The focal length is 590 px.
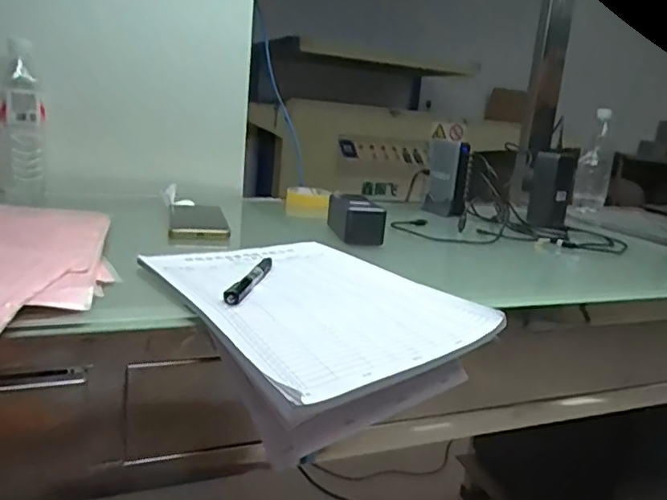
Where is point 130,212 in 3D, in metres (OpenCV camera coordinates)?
(-0.374, -0.069, 1.087)

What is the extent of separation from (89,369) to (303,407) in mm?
187

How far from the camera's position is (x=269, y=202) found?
1.079 metres

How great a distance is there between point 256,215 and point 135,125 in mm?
256

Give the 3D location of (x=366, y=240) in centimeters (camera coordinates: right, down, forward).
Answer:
(4.4, -1.2, 77.1)

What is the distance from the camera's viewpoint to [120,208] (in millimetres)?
1060

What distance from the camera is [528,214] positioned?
1.068 meters

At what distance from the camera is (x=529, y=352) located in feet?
2.210

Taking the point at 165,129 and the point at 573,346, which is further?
the point at 165,129

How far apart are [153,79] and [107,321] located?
561mm

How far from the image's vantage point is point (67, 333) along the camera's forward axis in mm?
452

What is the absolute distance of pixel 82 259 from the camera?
546 mm

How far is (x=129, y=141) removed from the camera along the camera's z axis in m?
1.002

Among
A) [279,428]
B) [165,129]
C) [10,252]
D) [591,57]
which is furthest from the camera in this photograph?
[591,57]

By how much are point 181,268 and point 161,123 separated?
505 millimetres

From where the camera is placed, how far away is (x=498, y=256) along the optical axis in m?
0.878

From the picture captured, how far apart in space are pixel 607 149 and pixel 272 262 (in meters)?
0.972

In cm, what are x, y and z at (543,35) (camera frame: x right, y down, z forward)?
(43.6, -44.5, 122.4)

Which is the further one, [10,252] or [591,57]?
[591,57]

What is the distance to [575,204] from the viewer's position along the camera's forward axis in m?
1.294

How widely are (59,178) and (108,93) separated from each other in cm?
15.4

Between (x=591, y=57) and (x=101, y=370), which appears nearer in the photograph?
(x=101, y=370)

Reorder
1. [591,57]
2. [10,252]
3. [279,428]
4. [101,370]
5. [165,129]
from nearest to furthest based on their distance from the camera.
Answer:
[279,428] → [101,370] → [10,252] → [165,129] → [591,57]
